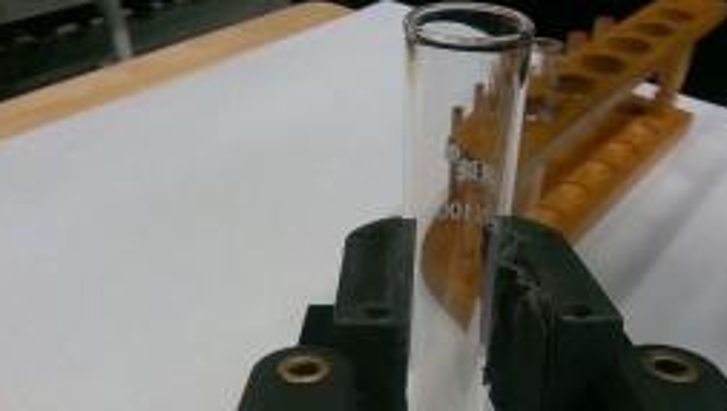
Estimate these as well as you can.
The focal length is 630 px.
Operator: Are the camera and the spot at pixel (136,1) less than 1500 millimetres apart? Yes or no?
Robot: no
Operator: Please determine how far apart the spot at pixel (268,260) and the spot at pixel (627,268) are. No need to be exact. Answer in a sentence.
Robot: Taking depth into account, the spot at pixel (268,260) and the spot at pixel (627,268) are 179 millimetres apart.
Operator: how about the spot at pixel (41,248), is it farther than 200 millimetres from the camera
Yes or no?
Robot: yes
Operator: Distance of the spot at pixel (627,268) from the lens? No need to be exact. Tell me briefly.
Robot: The depth of the spot at pixel (627,268) is 304 millimetres.
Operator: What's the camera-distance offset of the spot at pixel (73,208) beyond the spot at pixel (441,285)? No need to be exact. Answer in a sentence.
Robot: The offset in depth of the spot at pixel (73,208) relative to the spot at pixel (441,285) is 268 millimetres.
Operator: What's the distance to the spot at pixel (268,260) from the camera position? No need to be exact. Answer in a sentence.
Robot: From the look of it, the spot at pixel (268,260) is 311 millimetres from the camera.
